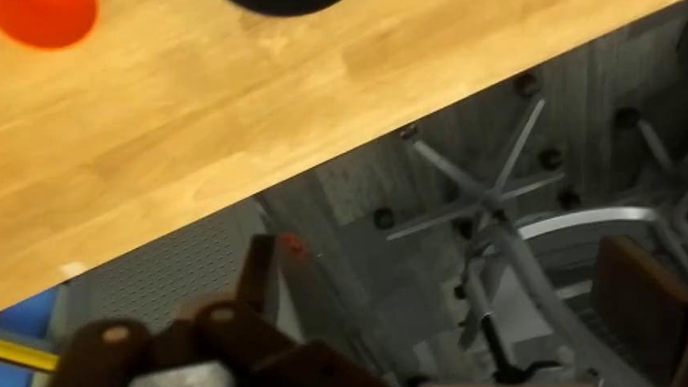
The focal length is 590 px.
[INFO] the point at (376,193) depth estimate (metres): 1.87
[INFO] lens-to-point at (444,45) distance (metres): 0.66
[INFO] direct distance the point at (454,368)–the point at (376,193) (metres): 1.37
[INFO] the point at (454,368) distance to camera (metres): 2.87
[INFO] the point at (279,31) observed depth (metres): 0.58
